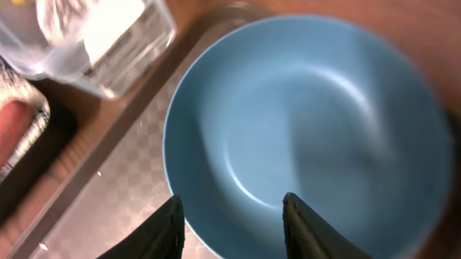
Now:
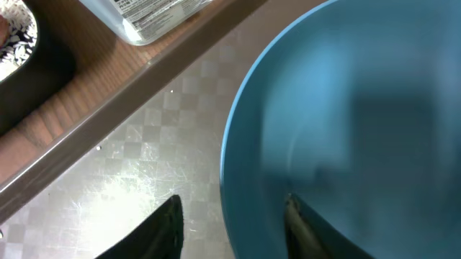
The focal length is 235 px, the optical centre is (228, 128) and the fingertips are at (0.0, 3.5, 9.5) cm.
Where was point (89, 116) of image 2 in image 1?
[89, 152]
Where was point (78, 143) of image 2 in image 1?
[85, 172]
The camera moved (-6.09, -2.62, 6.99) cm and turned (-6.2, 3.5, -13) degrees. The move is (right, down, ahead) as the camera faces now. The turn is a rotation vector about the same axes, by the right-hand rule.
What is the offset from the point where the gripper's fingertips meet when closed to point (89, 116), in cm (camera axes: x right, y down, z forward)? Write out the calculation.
In image 1: (89, 152)
Lens distortion: small
With the camera's turn undone = (89, 152) rotated by (6.2, -3.5, 13) degrees = (70, 92)
Shift in y = 92 - 116 = -24 px
Pixels from centre = 92 - 128 = -36 px
Depth = (focal length * move down - pixels from centre * move ahead) / shift = (235 * (-2.62) - (-36) * 6.99) / (-24) = (-615.7 - (-251.64)) / (-24) = -364.06 / (-24) = 15.2 cm
Right of the camera = (x - centre x) * depth / focal length = (89 - 228) * 15.2 / 235 = -9.0 cm
Down from the camera = (y - centre y) * depth / focal length = (116 - 128) * 15.2 / 235 = -0.8 cm
From the fingertips = (right, down, depth) - fingertips = (-9.0, -0.8, 15.2) - (0.0, 3.5, 9.5) = (-9.0, -4.3, 5.7) cm
Between the fingers? no
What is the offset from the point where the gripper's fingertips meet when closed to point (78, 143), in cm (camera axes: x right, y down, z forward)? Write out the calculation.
In image 1: (85, 172)
Lens distortion: small
With the camera's turn undone = (85, 172) rotated by (6.2, -3.5, 13) degrees = (62, 112)
Shift in y = 112 - 143 = -31 px
Pixels from centre = 112 - 128 = -16 px
Depth = (focal length * move down - pixels from centre * move ahead) / shift = (235 * (-2.62) - (-16) * 6.99) / (-31) = (-615.7 - (-111.84)) / (-31) = -503.86 / (-31) = 16.3 cm
Right of the camera ~ -10.6 cm
Down from the camera ~ 1.1 cm
From the fingertips = (right, down, depth) - fingertips = (-10.6, 1.1, 16.3) - (0.0, 3.5, 9.5) = (-10.6, -2.4, 6.8) cm
Between the fingers? no
